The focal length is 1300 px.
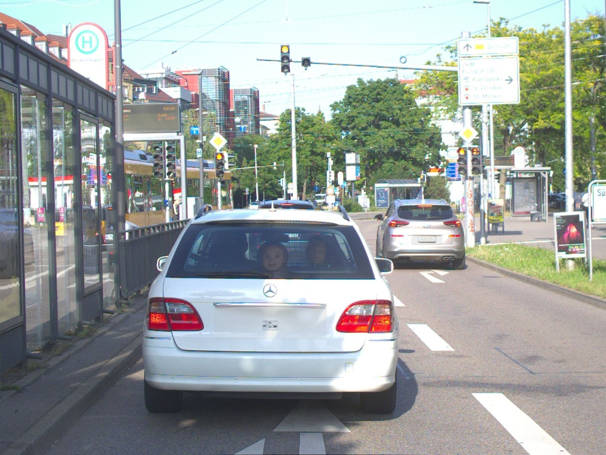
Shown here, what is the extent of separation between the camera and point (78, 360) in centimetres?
1145

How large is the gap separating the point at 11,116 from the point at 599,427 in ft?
15.9

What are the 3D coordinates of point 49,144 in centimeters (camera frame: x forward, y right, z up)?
(1153, -225, 73)

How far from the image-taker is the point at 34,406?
8.88 meters

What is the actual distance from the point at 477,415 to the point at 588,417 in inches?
31.2

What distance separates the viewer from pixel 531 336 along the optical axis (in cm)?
1494

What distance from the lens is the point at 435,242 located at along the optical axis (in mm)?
29310

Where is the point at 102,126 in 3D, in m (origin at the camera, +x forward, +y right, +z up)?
(14.06, -2.17, 1.09)

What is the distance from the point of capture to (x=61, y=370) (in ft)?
35.2

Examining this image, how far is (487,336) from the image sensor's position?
49.8 ft

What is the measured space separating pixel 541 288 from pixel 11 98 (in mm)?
15675

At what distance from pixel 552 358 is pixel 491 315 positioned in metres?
4.93

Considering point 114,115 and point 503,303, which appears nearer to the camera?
point 114,115

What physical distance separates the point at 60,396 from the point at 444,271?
2020 centimetres

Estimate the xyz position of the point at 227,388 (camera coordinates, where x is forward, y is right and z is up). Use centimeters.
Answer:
(811, -47, -99)

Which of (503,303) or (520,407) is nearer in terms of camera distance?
(520,407)

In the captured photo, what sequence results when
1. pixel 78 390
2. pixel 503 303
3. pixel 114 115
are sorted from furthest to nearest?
pixel 503 303 > pixel 114 115 > pixel 78 390

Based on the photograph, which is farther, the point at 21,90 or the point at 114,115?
the point at 114,115

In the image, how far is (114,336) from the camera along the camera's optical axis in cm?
1347

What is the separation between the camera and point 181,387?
26.7 feet

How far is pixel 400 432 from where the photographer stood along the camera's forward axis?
28.8 feet

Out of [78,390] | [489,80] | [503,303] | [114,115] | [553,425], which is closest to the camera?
[553,425]

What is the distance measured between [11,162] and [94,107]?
12.6ft
